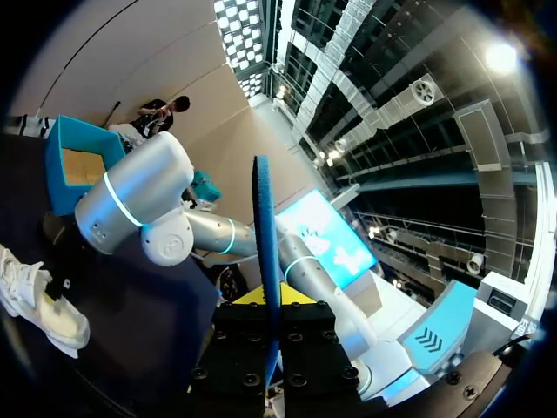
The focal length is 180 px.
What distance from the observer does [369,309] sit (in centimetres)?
228.6

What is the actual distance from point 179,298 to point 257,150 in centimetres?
214.7

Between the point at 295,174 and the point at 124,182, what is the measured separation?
7.399 ft

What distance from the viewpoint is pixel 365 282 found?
214.8 cm

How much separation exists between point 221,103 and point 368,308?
370.3cm

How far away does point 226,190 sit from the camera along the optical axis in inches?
92.74

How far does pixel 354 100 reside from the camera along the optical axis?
12.052ft

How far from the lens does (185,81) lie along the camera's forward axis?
164.6 centimetres

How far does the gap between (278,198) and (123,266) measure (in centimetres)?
197.9

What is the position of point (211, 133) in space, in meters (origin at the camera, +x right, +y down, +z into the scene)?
(-0.965, -1.187, 2.440)

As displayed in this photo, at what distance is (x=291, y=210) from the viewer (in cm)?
202.3

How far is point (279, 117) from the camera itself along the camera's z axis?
7.85 metres

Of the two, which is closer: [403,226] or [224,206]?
[224,206]

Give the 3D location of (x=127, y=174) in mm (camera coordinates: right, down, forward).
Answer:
(-183, -48, 167)

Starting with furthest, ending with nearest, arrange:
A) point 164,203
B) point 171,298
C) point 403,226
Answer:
1. point 403,226
2. point 171,298
3. point 164,203

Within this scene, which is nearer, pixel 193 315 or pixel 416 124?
pixel 193 315

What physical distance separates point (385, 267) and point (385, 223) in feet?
8.30

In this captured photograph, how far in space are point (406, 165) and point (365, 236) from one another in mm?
4503

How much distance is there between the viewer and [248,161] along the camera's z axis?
2383 mm

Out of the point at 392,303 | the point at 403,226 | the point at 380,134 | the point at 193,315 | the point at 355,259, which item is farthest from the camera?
the point at 403,226

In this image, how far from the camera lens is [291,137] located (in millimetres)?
7951

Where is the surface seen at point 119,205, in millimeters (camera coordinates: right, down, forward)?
(-192, -10, 164)

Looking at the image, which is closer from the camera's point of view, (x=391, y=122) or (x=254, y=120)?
(x=254, y=120)
